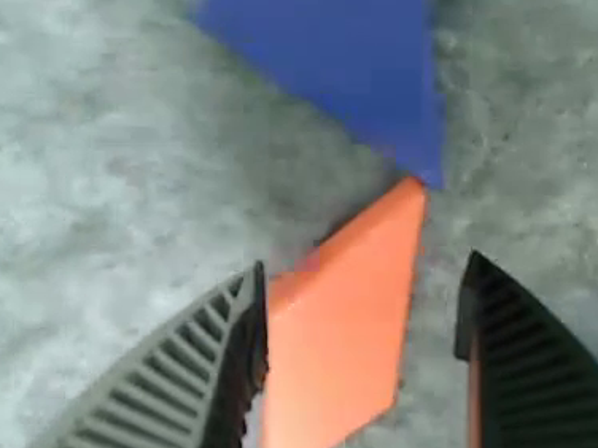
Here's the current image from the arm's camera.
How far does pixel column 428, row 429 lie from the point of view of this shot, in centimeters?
Estimated at 15 centimeters.
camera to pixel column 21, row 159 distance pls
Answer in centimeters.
Maybe 12 centimeters.
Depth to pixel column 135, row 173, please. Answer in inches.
That's 5 inches.
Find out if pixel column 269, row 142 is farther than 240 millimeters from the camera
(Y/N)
N
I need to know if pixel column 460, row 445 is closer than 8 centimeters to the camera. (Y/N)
N
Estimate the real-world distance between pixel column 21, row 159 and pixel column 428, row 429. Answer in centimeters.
Around 10 centimeters.
